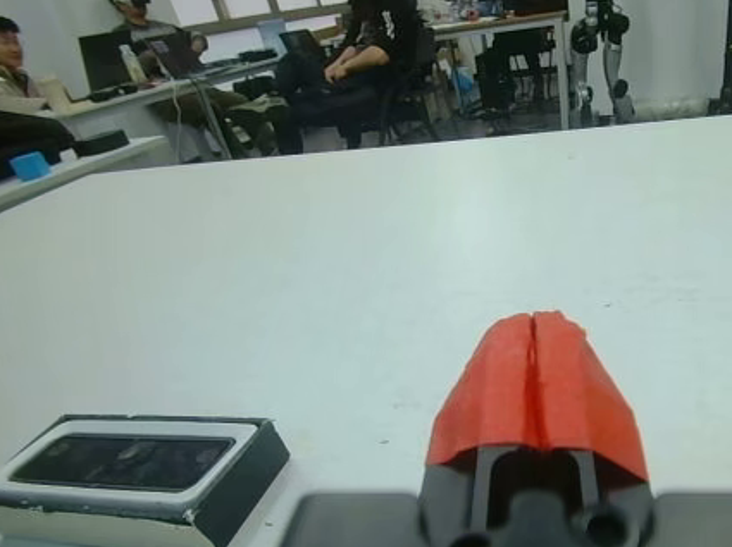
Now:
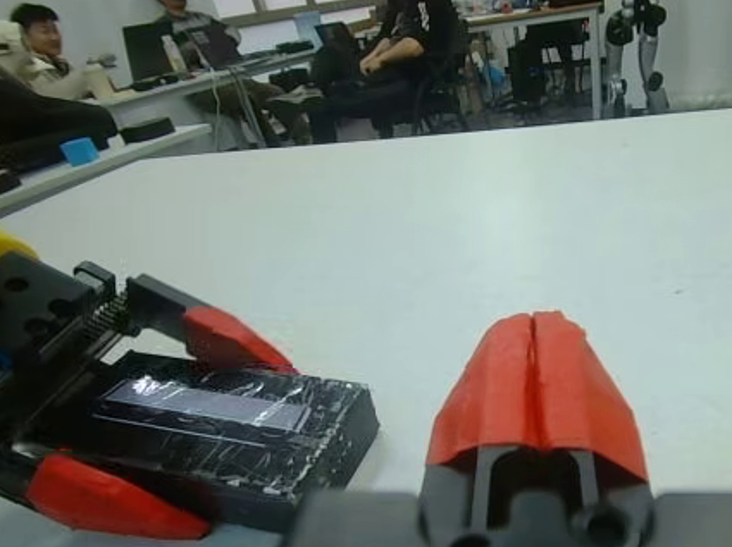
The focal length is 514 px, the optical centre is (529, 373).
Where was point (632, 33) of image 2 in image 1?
[597, 41]
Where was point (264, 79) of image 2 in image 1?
[227, 88]
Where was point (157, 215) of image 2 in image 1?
[107, 232]
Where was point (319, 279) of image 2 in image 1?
[268, 296]
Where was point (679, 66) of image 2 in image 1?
[643, 73]
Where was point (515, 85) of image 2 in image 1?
[484, 92]
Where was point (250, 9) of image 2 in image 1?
[213, 17]
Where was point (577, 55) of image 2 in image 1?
[545, 63]
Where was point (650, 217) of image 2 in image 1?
[599, 228]
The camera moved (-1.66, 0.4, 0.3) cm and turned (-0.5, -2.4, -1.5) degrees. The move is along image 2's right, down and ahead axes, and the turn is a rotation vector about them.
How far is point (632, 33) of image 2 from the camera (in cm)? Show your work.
Match in image 1: (597, 41)
Lens distortion: small
Without the rotation = (597, 41) rotated by (0.5, 2.4, 1.5) degrees = (628, 35)
Shift in x = 628 - 632 = -4 px, too small to triangulate
Depth by eye ≈ 216.8 cm
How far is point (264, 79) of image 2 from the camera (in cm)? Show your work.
Match in image 1: (227, 88)
Lens distortion: small
Without the rotation = (227, 88) rotated by (0.5, 2.4, 1.5) degrees = (261, 81)
Shift in x = 261 - 264 = -3 px, too small to triangulate
Depth by eye ≈ 248.4 cm
